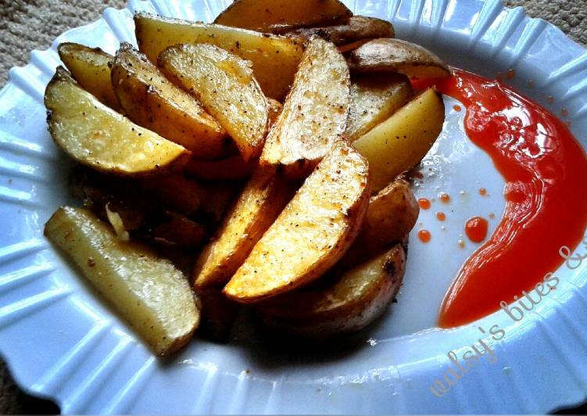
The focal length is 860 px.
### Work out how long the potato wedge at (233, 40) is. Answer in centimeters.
7.8 centimeters

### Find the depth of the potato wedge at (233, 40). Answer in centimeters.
39.9 centimeters

